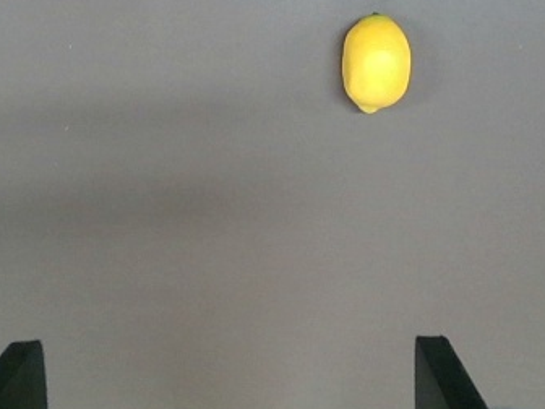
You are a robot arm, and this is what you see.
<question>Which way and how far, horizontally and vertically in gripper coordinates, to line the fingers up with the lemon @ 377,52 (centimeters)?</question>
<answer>10.6 cm to the right, then 7.4 cm up</answer>
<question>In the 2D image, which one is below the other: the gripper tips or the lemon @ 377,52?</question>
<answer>the gripper tips</answer>
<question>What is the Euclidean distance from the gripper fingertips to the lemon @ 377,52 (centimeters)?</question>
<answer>about 41.3 cm</answer>
